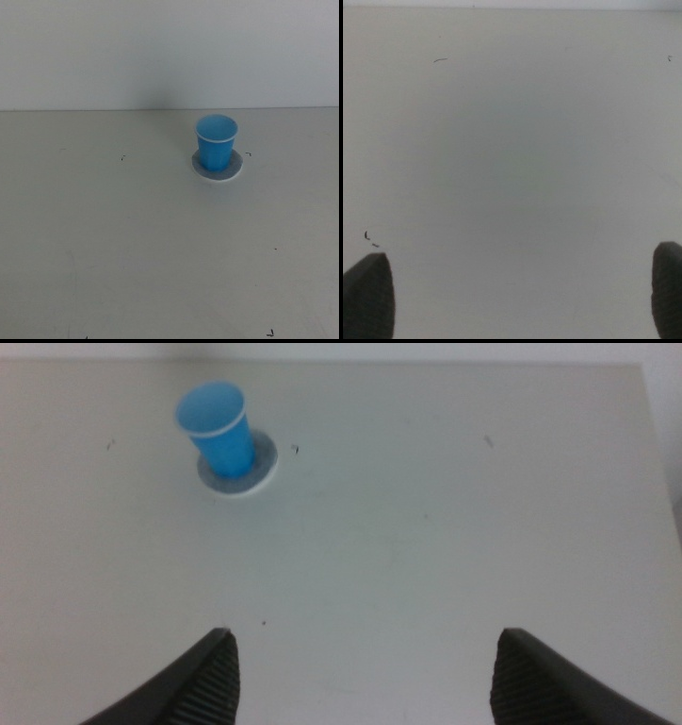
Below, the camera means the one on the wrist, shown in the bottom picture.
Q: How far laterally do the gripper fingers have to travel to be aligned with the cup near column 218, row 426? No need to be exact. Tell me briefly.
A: Best guess: 5 in to the left.
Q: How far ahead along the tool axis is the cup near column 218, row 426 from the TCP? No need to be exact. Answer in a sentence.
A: It's 14 in.
